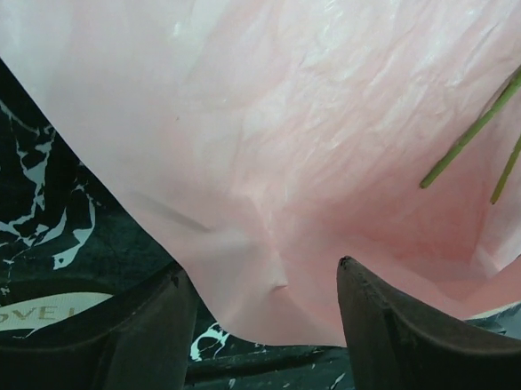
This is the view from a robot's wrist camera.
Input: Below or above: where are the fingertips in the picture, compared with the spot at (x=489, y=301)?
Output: above
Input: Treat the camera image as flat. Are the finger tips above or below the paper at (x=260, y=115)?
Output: below
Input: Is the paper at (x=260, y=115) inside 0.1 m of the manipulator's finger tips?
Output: yes
